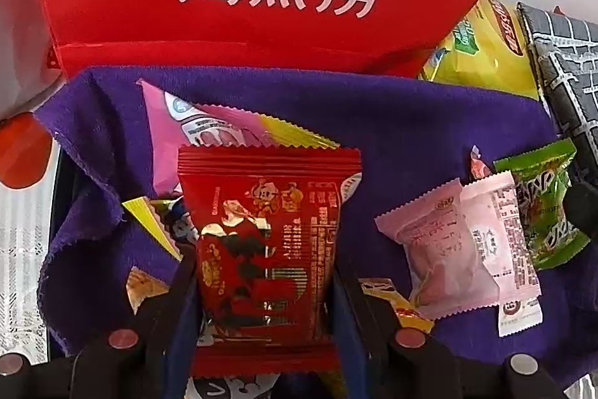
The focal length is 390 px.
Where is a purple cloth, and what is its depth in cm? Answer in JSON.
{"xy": [414, 133], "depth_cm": 24.2}
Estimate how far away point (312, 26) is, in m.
0.189
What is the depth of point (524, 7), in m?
0.278
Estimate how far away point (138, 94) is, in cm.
19.7
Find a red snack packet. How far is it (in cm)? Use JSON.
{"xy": [265, 207], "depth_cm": 10.4}
